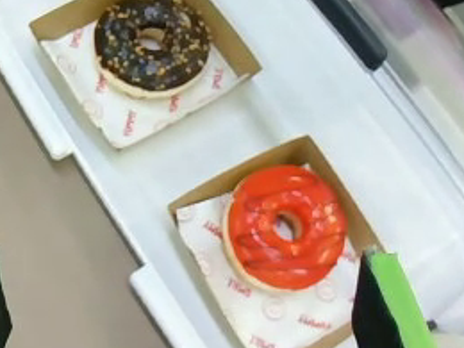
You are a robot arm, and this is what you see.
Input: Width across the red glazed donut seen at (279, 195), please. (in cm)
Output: 9.0 cm.
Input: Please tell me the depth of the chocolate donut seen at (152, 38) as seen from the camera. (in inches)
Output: 20.1 in.
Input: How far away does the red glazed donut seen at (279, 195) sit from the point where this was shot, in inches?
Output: 18.0 in.
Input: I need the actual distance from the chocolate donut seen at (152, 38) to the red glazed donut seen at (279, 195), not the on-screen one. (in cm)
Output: 15.8 cm.
